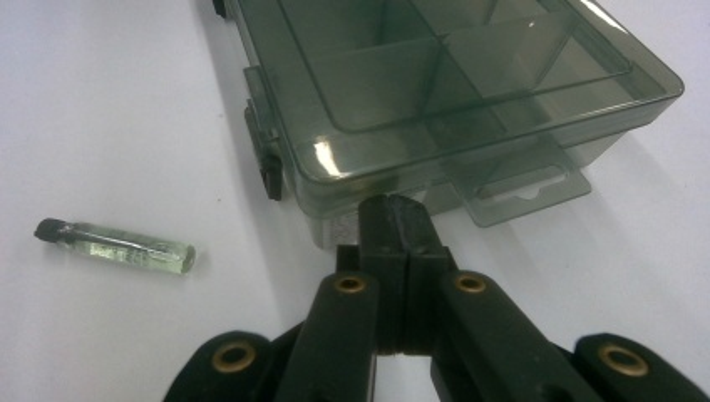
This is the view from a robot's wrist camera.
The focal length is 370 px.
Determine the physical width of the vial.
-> 1.1 centimetres
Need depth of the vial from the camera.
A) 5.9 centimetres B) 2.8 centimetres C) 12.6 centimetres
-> C)
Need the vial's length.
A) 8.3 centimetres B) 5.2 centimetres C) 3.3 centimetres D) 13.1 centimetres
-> B)
